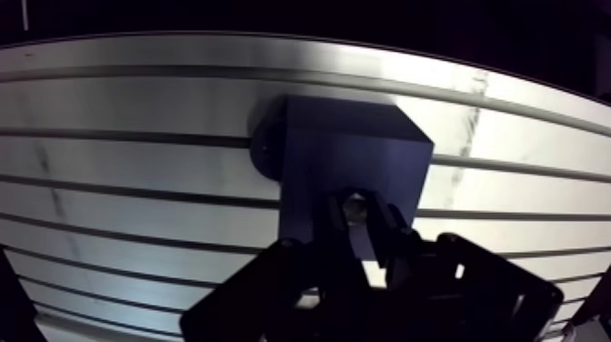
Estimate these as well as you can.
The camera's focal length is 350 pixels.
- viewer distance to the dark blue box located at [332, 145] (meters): 0.168
